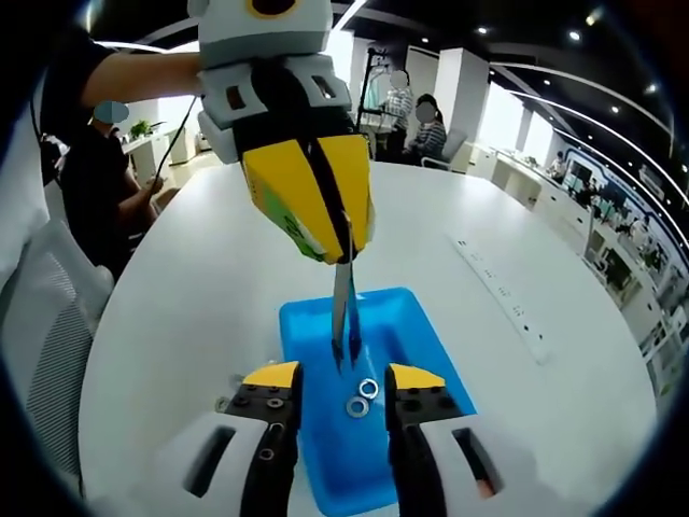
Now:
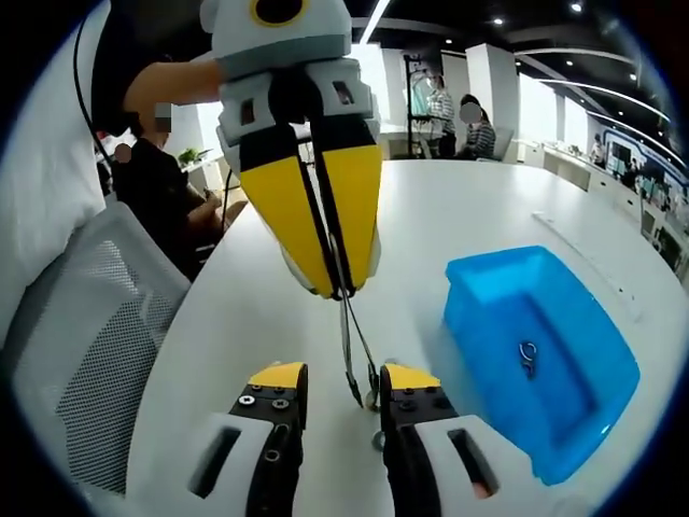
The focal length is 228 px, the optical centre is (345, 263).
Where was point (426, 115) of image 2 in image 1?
[377, 110]
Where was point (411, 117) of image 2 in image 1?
[362, 110]
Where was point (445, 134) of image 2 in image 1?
[395, 129]
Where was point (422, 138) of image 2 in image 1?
[370, 130]
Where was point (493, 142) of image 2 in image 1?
[443, 143]
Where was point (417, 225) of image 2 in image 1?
hidden
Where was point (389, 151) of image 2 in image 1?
hidden
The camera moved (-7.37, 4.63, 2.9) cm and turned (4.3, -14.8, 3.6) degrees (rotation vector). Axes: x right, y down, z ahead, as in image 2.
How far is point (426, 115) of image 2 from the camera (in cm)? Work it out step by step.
In image 1: (377, 110)
Lens distortion: too large to triangulate
Estimated depth ≈ 143.9 cm
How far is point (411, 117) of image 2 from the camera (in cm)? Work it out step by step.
In image 1: (362, 110)
Lens distortion: too large to triangulate
Estimated depth ≈ 149.1 cm
